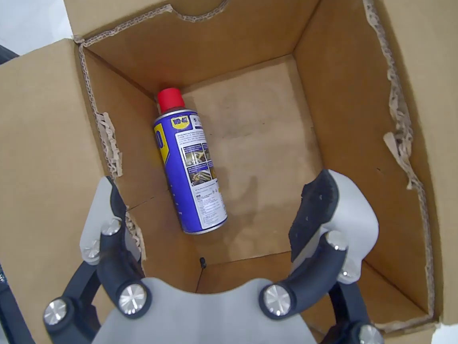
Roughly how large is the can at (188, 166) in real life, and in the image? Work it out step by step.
True size ~ 19.2 cm
Endpoints: (167, 88), (206, 232)
Apparent size = sqrt((206 - 167)**2 + (232 - 88)**2) = 149 px
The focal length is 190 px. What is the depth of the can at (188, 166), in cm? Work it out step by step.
Depth = focal length * true size / apparent size = 190 * 19.2 / 149 = 24.5 cm
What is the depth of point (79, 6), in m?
0.142
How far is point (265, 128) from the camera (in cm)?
28.3
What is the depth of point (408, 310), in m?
0.144
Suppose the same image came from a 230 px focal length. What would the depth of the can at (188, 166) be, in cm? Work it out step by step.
Depth = focal length * true size / apparent size = 230 * 19.2 / 149 = 29.6 cm
